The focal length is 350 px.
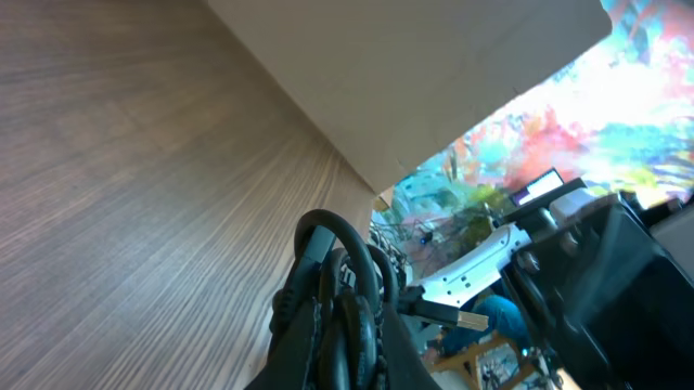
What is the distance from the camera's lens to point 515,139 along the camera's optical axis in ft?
7.577

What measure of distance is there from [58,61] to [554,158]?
254.7 centimetres

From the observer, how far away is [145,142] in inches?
18.80

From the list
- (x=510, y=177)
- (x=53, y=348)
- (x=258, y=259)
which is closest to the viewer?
(x=53, y=348)

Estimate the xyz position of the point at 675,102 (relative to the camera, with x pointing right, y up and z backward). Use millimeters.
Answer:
(1899, 545, -2019)

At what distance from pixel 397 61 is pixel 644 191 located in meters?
2.342

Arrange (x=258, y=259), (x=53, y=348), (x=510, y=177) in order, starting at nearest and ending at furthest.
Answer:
1. (x=53, y=348)
2. (x=258, y=259)
3. (x=510, y=177)

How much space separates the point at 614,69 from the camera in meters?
2.013

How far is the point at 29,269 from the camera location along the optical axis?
11.99 inches

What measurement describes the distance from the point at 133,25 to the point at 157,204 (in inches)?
13.98

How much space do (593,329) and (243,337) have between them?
0.374 m

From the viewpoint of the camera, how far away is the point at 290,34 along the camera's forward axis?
2.753 ft

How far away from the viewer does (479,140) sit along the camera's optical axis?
2365mm

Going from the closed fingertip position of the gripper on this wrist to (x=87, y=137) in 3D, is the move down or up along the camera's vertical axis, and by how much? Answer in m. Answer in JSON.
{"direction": "up", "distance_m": 0.104}

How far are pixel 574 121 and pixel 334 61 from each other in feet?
6.471

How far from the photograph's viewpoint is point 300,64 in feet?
2.854

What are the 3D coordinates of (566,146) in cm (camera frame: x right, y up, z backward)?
(141.7, 32.0, -225.9)

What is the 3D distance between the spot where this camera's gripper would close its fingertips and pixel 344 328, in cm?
1.4

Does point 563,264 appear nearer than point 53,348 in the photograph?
Yes

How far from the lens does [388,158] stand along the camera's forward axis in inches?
37.74

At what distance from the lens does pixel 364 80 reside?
33.98 inches

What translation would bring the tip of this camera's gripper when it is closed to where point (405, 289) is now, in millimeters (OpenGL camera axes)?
(79, -93, -382)

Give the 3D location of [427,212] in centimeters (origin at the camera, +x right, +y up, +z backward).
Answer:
(61.0, -12.7, -268.1)

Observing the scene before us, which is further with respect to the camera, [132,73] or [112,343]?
[132,73]

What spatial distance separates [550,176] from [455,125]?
1.834 meters

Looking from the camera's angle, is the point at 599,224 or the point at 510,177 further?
the point at 510,177

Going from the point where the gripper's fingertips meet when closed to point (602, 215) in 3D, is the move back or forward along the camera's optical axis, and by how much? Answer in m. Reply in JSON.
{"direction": "forward", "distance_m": 0.071}
